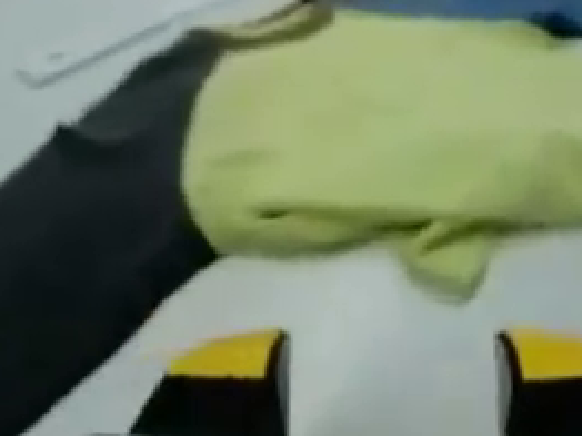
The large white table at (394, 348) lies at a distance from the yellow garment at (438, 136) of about 125 millimeters.
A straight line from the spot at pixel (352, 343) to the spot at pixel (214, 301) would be 58 millimeters long.
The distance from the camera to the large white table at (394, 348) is 173 millimeters.
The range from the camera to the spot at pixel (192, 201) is 224 millimeters.
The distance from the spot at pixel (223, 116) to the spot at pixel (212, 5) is 198 millimeters.
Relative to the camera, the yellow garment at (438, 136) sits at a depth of 243 millimeters.
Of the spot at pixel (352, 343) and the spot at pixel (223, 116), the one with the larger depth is the spot at pixel (223, 116).
